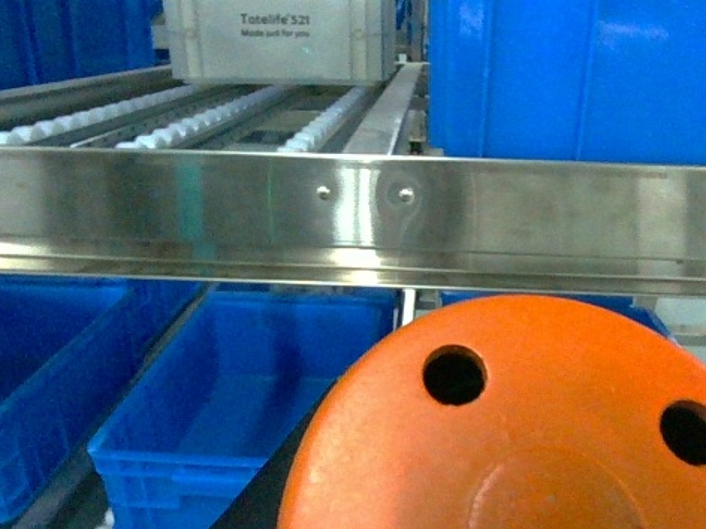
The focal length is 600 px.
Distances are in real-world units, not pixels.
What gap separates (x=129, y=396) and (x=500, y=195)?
0.62 m

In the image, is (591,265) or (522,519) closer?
(522,519)

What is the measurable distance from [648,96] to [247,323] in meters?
0.84

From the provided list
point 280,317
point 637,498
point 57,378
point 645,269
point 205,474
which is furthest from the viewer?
point 280,317

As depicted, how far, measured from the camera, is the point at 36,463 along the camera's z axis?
880 mm

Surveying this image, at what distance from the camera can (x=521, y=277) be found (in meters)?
0.43

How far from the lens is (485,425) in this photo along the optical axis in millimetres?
75

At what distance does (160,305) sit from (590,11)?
45.08 inches

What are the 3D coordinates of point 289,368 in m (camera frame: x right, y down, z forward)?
(-0.115, 0.191, 1.119)

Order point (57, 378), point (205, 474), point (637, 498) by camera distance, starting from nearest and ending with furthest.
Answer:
point (637, 498), point (205, 474), point (57, 378)

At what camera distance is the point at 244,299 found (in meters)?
1.09

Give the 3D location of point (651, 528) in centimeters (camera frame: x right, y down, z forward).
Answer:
(3.4, 3.0, 6.5)

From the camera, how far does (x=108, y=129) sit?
78.1cm

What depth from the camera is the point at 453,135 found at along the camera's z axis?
1.335 feet

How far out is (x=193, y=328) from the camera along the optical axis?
1014mm

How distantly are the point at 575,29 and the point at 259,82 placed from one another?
78.2 cm

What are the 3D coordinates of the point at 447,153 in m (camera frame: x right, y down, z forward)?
(0.066, -0.078, 0.414)

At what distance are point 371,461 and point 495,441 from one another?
0.051 feet

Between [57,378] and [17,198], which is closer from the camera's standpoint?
[17,198]

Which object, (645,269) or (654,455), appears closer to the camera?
(654,455)

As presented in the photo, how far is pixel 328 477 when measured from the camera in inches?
2.88

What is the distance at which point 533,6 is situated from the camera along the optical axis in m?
0.36

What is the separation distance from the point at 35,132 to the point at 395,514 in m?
0.71
